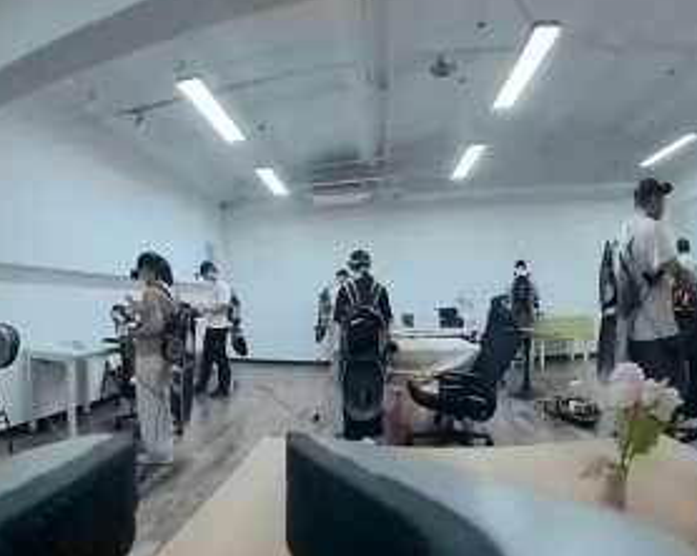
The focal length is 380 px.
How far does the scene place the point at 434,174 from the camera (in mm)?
6015

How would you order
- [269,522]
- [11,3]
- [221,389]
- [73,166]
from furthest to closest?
[221,389] > [73,166] > [11,3] > [269,522]

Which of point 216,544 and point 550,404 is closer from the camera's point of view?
point 216,544

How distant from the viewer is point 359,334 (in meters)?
2.727

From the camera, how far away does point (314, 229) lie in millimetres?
6321

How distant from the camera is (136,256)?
3950 millimetres

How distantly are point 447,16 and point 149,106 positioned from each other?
289.6cm

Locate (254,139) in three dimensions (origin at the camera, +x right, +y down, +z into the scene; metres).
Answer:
(-1.149, -1.826, 4.631)

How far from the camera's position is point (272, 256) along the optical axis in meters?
6.314

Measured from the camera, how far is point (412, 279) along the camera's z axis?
627.2 centimetres

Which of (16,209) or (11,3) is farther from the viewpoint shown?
(16,209)

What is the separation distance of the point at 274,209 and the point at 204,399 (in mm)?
3525

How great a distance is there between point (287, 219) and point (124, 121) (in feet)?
10.976

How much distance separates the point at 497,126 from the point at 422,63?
6.964 feet

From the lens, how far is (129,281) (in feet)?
12.640

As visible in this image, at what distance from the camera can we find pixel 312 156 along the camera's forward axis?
5.496 metres

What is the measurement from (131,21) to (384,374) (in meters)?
2.590

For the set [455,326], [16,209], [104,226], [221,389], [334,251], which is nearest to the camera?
[16,209]

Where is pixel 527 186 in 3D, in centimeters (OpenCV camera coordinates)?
(289.5, -138.5, 609.5)

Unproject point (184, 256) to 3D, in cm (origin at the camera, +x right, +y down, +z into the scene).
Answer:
(-236.1, -30.3, 512.6)

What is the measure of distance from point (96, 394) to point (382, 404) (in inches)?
112.78

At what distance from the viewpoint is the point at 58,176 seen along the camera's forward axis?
2.646 m

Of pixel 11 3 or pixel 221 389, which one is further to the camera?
pixel 221 389
